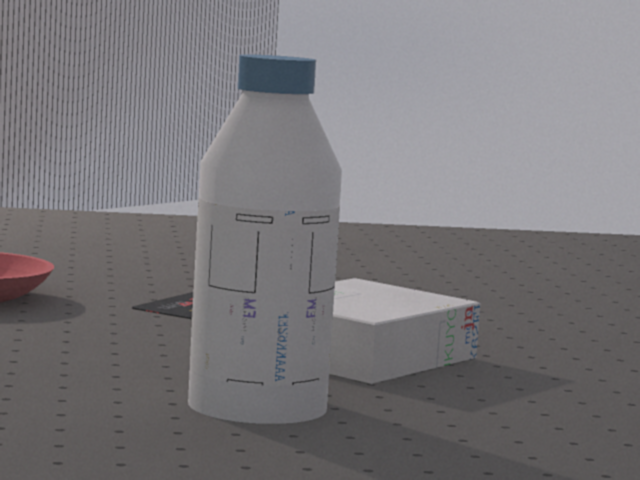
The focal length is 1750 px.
Seen from the camera, the point at (481, 256) lies at a depth of 111.9 centimeters.
The distance separating the point at (201, 347) and the bottle at pixel (266, 253) is roughly 4.8 centimeters.
The bottle at pixel (266, 253) sits 66.2 centimeters from the camera.
Of the point at (309, 283) and the point at (122, 316), the one with the larger depth is the point at (122, 316).
